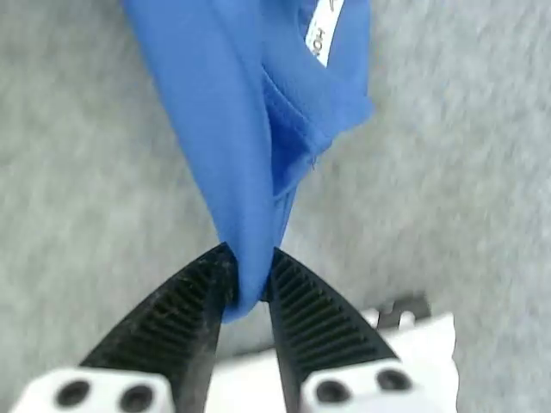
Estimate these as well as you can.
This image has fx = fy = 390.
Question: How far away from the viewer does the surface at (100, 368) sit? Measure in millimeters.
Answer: Approx. 79 millimeters.

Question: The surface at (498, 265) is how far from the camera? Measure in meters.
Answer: Approx. 0.246 meters.

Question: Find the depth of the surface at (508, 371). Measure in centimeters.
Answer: Approx. 28.5 centimeters.

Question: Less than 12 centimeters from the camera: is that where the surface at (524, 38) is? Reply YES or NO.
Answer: NO.

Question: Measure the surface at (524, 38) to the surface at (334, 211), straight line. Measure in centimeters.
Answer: Approx. 12.7 centimeters.

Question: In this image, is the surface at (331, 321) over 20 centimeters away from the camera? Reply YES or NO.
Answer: NO.

